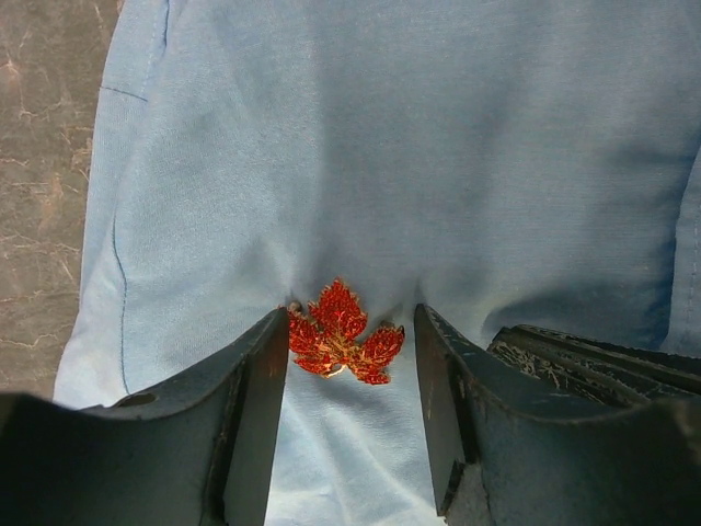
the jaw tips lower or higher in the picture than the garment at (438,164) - Lower.
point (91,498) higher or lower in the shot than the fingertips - Lower.
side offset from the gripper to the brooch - 0.3 cm to the left.
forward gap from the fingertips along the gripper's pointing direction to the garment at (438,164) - 2.1 cm.
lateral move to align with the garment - 2.5 cm to the right.
